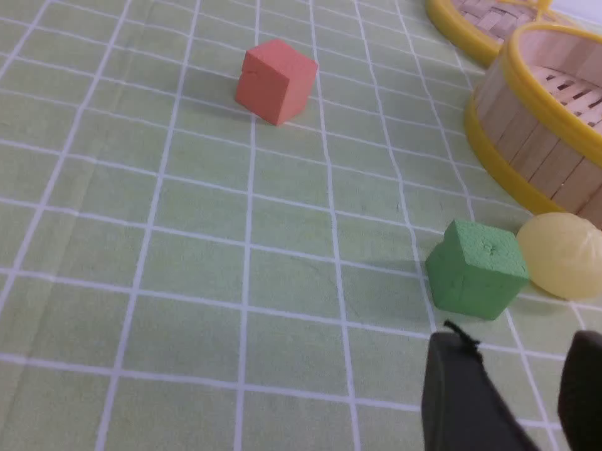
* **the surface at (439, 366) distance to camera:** 0.102 m
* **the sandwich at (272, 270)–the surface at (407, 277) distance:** No sandwich in this image
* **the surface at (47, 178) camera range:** 0.263 m
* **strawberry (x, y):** Not in this picture
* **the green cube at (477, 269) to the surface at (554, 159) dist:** 0.133 m
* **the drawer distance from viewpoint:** Not visible
